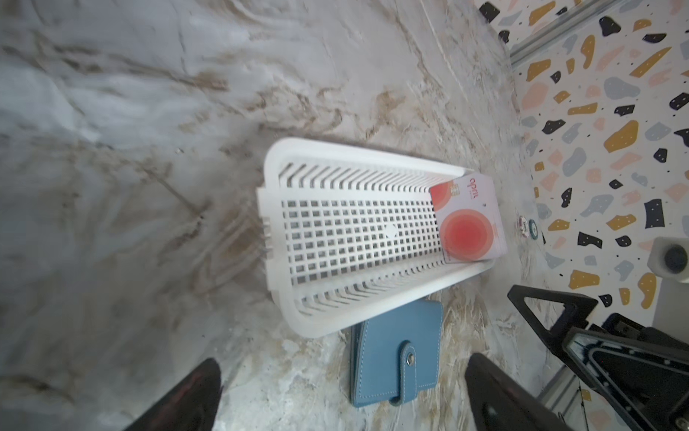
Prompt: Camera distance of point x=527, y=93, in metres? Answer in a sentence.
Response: The photo places point x=527, y=93 at a depth of 0.678 meters.

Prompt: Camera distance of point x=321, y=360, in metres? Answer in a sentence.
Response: The photo places point x=321, y=360 at a depth of 0.175 meters.

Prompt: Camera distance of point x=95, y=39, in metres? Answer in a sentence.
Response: The photo places point x=95, y=39 at a depth of 0.134 meters.

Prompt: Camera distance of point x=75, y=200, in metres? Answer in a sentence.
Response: The photo places point x=75, y=200 at a depth of 0.115 meters.

